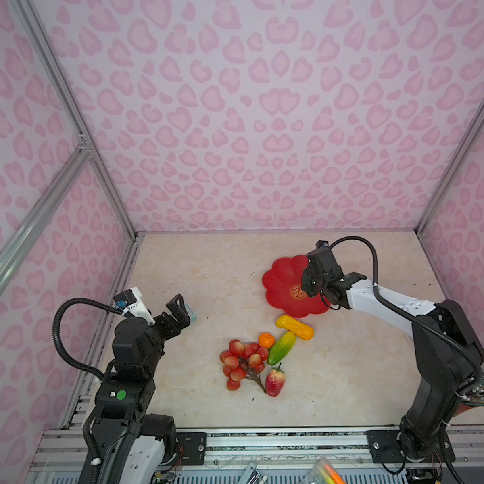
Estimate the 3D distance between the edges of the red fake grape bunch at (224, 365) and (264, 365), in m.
0.12
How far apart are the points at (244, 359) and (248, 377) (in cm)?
4.9
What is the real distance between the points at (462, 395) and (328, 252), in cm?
37.6
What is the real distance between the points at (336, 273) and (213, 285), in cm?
49.2
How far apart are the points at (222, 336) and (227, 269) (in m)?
0.27
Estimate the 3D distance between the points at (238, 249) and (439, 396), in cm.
81.1
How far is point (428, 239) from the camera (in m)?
1.25
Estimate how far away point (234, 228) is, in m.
1.26
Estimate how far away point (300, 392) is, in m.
0.84
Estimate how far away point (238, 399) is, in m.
0.83
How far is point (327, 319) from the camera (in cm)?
98.2
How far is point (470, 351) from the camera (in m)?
0.50
